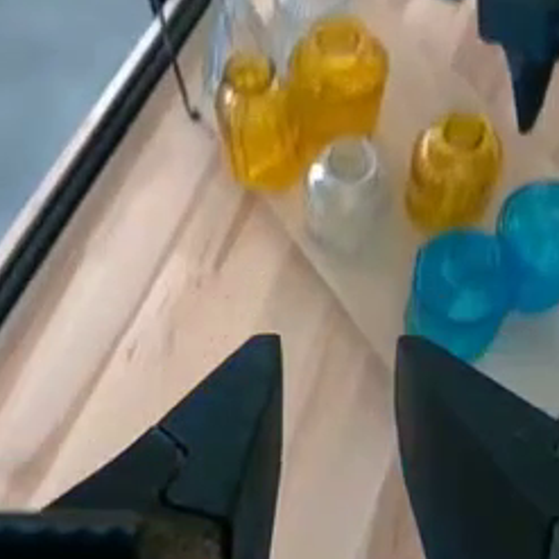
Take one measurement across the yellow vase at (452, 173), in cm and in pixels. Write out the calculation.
Actual size ≈ 5.9 cm
Endpoints: (410, 173), (499, 173)
Apparent size = 499 - 410 = 89 px
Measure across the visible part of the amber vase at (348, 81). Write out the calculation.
Actual size ≈ 6.5 cm
Endpoints: (293, 92), (384, 75)
Apparent size = √((384 - 293)² + (92 - 75)²) = 93 px
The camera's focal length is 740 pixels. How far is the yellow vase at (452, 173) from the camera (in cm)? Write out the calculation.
Distance = focal length × actual size / apparent size = 740 × 5.9 / 89 = 49.1 cm
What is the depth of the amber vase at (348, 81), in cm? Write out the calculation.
Distance = focal length × actual size / apparent size = 740 × 6.5 / 93 = 51.7 cm
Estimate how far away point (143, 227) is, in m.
0.616
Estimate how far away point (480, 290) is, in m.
0.419
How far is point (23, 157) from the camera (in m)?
1.699
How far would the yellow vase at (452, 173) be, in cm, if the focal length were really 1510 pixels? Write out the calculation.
Distance = focal length × actual size / apparent size = 1510 × 5.9 / 89 = 100.1 cm
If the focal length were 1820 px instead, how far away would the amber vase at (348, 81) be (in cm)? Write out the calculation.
Distance = focal length × actual size / apparent size = 1820 × 6.5 / 93 = 127.2 cm
